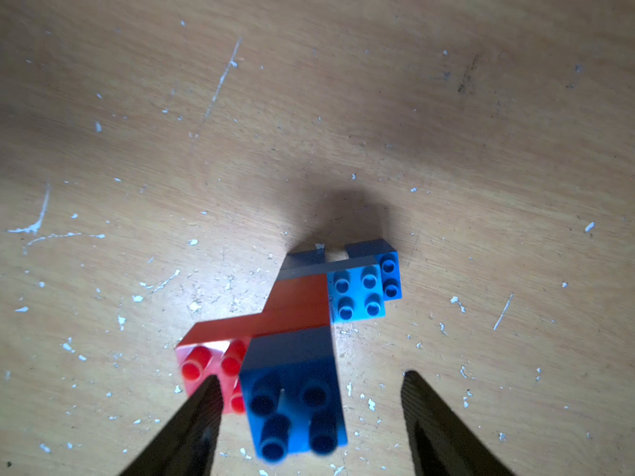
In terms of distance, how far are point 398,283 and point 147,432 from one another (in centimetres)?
26.5

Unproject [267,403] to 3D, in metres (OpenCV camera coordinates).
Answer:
(-0.015, 0.046, 0.080)

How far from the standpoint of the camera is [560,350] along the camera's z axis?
231 millimetres

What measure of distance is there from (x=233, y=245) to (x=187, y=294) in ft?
0.186

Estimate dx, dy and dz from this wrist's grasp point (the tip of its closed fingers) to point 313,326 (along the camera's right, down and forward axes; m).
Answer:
(0.002, -0.020, 0.003)

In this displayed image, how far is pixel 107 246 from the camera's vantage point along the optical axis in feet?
0.694

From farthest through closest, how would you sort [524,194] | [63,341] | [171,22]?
1. [63,341]
2. [524,194]
3. [171,22]

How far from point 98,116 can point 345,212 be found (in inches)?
7.82

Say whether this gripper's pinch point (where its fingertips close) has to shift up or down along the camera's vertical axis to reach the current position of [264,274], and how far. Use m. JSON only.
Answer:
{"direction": "up", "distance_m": 0.022}

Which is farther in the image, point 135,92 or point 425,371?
point 425,371

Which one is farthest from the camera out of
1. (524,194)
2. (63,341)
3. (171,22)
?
(63,341)

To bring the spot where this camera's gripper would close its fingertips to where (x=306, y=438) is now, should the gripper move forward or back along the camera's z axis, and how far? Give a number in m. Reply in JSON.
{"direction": "back", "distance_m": 0.027}

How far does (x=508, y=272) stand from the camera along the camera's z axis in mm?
218

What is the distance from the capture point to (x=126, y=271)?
216mm

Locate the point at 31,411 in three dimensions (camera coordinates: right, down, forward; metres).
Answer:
(-0.270, 0.153, 0.240)

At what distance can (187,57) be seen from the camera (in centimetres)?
18.6

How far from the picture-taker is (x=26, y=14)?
180 millimetres

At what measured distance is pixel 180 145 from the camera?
197 millimetres

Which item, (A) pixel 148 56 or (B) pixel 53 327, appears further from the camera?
(B) pixel 53 327

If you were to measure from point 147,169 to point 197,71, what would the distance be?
3.07 inches

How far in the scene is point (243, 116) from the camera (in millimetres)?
194

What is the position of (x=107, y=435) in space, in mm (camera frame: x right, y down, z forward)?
(-200, 175, 245)

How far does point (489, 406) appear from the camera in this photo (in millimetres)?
241

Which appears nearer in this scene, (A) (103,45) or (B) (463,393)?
(A) (103,45)

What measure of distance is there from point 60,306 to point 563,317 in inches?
16.59

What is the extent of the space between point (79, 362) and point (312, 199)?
250mm

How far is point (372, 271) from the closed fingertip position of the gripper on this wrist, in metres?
0.080
